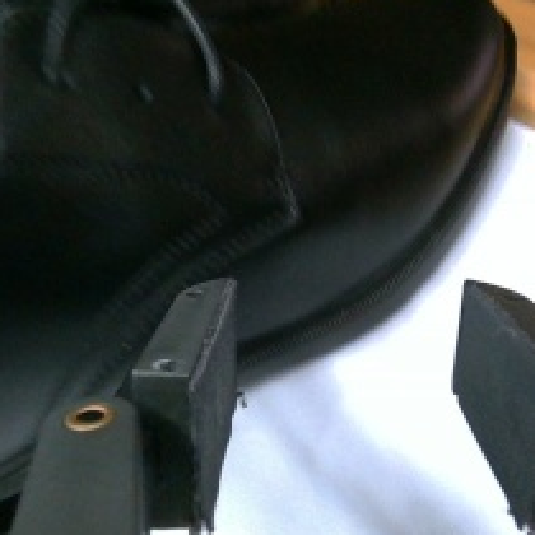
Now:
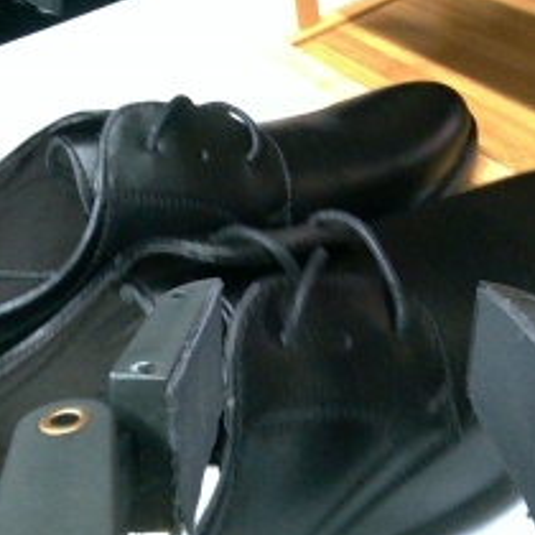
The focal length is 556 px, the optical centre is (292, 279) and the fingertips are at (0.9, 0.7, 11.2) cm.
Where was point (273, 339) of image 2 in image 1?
[36, 74]
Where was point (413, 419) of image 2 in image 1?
[242, 195]
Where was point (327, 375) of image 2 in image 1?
[119, 127]
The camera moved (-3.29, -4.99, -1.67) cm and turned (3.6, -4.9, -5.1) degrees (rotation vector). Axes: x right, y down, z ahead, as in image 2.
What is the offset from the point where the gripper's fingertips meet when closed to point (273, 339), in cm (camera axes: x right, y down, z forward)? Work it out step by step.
In image 1: (36, 74)
Lens distortion: small
Without the rotation = (36, 74) rotated by (-3.6, 4.9, 5.1) degrees = (113, 100)
Shift in y = 100 - 339 = -239 px
Pixels from centre = 100 - 279 = -179 px
Depth = (focal length * move down - pixels from centre * move ahead) / shift = (556 * (-4.99) - (-179) * (-1.67)) / (-239) = (-2774.44 - 298.93) / (-239) = -3073.37 / (-239) = 12.9 cm
Right of the camera = (x - centre x) * depth / focal length = (273 - 292) * 12.9 / 556 = -0.4 cm
Down from the camera = (y - centre y) * depth / focal length = (339 - 279) * 12.9 / 556 = 1.4 cm
From the fingertips = (right, down, depth) - fingertips = (-0.4, 1.4, 12.9) - (0.9, 0.7, 11.2) = (-1.3, 0.7, 1.7) cm
Would closing now pinch that exact spot? maybe
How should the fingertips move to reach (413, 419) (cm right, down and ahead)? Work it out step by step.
In image 1: (242, 195)
Lens distortion: small
Without the rotation = (242, 195) rotated by (-3.6, 4.9, 5.1) degrees = (296, 229)
Shift in y = 229 - 419 = -190 px
Pixels from centre = 229 - 279 = -50 px
Depth = (focal length * move down - pixels from centre * move ahead) / shift = (556 * (-4.99) - (-50) * (-1.67)) / (-190) = (-2774.44 - 83.5) / (-190) = -2857.94 / (-190) = 15.0 cm
Right of the camera = (x - centre x) * depth / focal length = (413 - 292) * 15.0 / 556 = 3.3 cm
Down from the camera = (y - centre y) * depth / focal length = (419 - 279) * 15.0 / 556 = 3.8 cm
From the fingertips = (right, down, depth) - fingertips = (3.3, 3.8, 15.0) - (0.9, 0.7, 11.2) = (2.4, 3.1, 3.8) cm
Would closing now pinch that exact spot? no
